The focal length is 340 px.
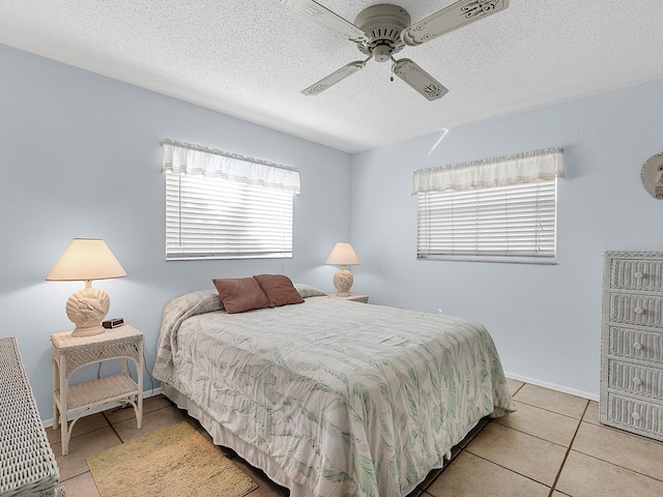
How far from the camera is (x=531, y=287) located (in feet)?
10.5

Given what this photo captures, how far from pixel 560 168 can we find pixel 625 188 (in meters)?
0.48

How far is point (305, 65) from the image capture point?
8.07ft

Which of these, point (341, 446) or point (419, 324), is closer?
point (341, 446)

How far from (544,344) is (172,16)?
12.6 ft

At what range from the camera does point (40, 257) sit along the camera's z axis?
2.38 meters

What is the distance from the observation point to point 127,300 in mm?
2746

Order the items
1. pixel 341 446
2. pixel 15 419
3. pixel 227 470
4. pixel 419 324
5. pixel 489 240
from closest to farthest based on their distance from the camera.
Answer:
pixel 15 419, pixel 341 446, pixel 227 470, pixel 419 324, pixel 489 240

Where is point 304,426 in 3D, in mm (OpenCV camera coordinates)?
(-124, 800, 1536)

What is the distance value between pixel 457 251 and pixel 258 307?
2220 millimetres

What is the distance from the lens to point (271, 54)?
7.60 ft

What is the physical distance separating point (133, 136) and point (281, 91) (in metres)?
1.26

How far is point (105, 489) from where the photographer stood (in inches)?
69.7

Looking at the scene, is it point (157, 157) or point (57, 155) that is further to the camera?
point (157, 157)

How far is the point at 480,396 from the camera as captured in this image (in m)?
2.26

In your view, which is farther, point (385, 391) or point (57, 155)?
point (57, 155)

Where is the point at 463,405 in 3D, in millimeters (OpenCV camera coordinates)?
(809, 961, 2088)

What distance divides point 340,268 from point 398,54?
8.82 feet

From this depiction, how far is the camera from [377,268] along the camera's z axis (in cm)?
443

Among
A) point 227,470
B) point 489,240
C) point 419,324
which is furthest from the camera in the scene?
point 489,240

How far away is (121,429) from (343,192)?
3460 millimetres

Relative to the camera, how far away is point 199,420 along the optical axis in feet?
7.71

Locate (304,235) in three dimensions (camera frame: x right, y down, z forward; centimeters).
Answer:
(-33, -16, 414)
